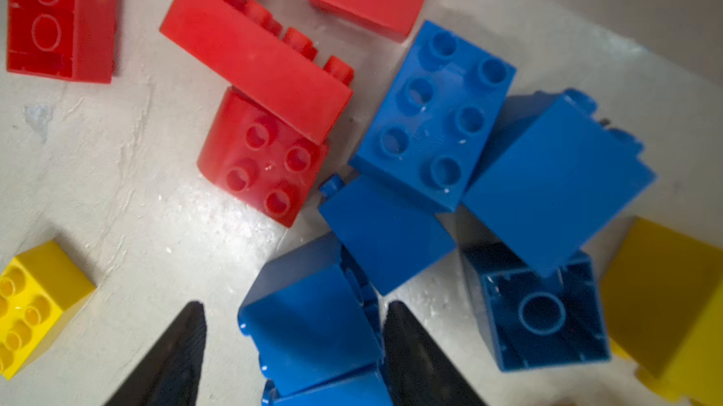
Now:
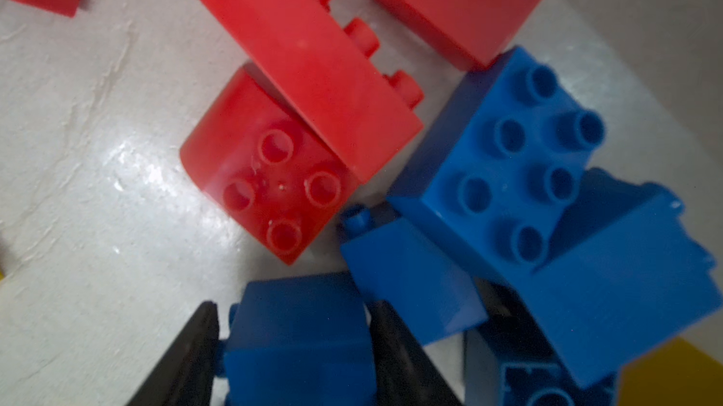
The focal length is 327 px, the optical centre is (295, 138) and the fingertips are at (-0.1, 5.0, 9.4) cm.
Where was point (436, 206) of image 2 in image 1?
[371, 158]
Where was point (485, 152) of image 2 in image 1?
[407, 109]
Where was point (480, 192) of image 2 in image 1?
[401, 139]
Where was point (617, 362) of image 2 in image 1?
[571, 248]
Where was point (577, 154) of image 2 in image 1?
[492, 92]
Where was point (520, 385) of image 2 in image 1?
[510, 295]
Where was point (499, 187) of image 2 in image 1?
[422, 133]
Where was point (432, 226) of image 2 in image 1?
[379, 175]
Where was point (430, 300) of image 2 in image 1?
[400, 235]
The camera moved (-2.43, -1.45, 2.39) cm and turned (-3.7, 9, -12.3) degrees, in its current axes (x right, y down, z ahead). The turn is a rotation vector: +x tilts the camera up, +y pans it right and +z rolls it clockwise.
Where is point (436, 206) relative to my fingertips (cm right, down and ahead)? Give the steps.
Match in image 1: (371, 158)
Lens distortion: small
With the camera's turn undone = (371, 158) rotated by (3.7, -9, 12.3) degrees = (315, 147)
Disparity in x = 315 - 436 = -121 px
Pixels from centre = 315 - 295 = 20 px
Depth = (focal length · move right - pixels from centre · move ahead) / disparity = (327 · (-2.43) - 20 · 2.39) / (-121) = (-794.61 - 47.8) / (-121) = -842.41 / (-121) = 7.0 cm
Right of the camera = (x - centre x) · depth / focal length = (436 - 295) · 7.0 / 327 = 3.0 cm
Down from the camera = (y - centre y) · depth / focal length = (206 - 138) · 7.0 / 327 = 1.5 cm
From the fingertips = (right, down, depth) - fingertips = (3.0, 1.5, 7.0) - (-0.1, 5.0, 9.4) = (3.1, -3.5, -2.4) cm
Between the fingers? no
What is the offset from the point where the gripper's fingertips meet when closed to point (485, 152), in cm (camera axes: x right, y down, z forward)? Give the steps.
Match in image 1: (407, 109)
Lens distortion: small
With the camera's turn undone = (407, 109) rotated by (3.7, -9, 12.3) degrees = (359, 108)
Disparity in x = 359 - 485 = -126 px
Pixels from centre = 359 - 295 = 64 px
Depth = (focal length · move right - pixels from centre · move ahead) / disparity = (327 · (-2.43) - 64 · 2.39) / (-126) = (-794.61 - 152.96) / (-126) = -947.57 / (-126) = 7.5 cm
Right of the camera = (x - centre x) · depth / focal length = (485 - 295) · 7.5 / 327 = 4.4 cm
Down from the camera = (y - centre y) · depth / focal length = (152 - 138) · 7.5 / 327 = 0.3 cm
From the fingertips = (right, down, depth) - fingertips = (4.4, 0.3, 7.5) - (-0.1, 5.0, 9.4) = (4.5, -4.7, -1.9) cm
Between the fingers? no
